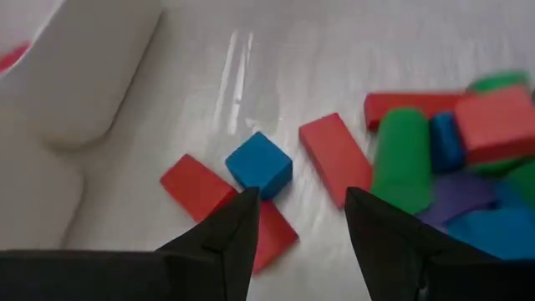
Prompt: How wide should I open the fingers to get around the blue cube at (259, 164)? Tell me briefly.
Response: The true width of the blue cube at (259, 164) is 3.7cm.

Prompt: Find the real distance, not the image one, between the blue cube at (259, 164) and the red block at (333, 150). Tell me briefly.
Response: As the crow flies, the blue cube at (259, 164) to the red block at (333, 150) is 5.1cm.

